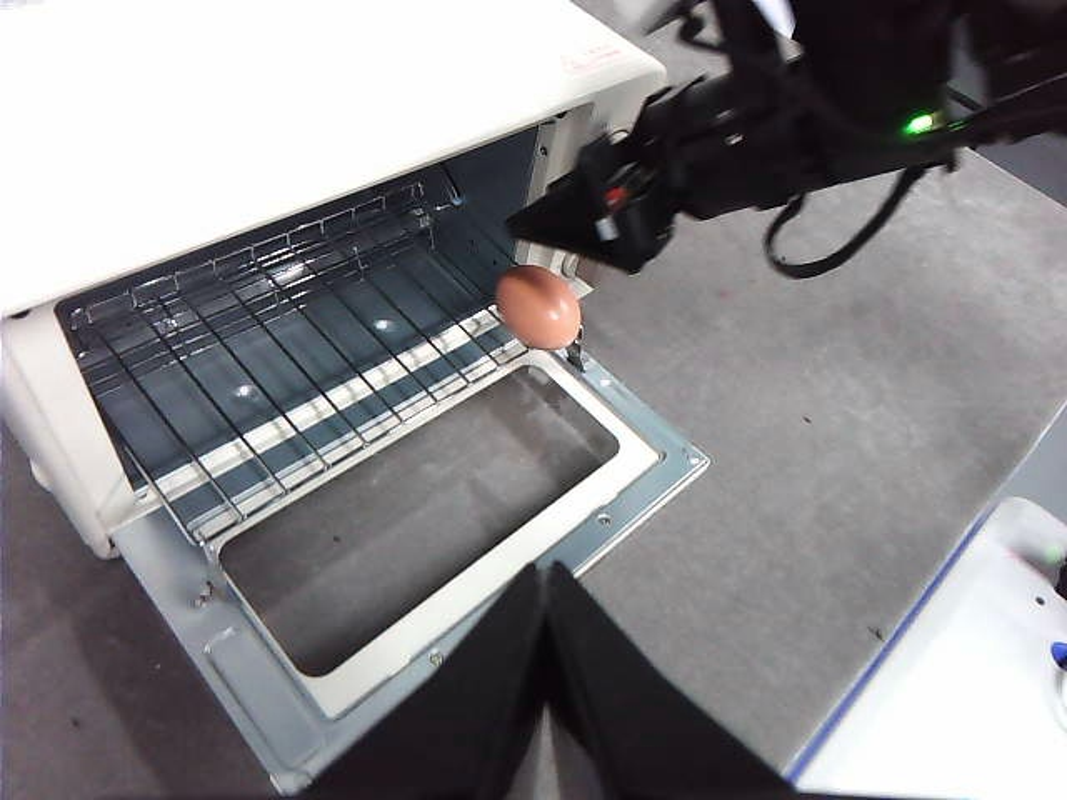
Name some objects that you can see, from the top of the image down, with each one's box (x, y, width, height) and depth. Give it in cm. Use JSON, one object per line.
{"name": "white toaster oven", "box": [0, 0, 707, 792], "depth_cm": 46.7}
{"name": "metal wire rack", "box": [68, 182, 457, 360], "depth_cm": 45.2}
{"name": "brown egg", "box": [497, 265, 85, 85], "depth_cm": 41.5}

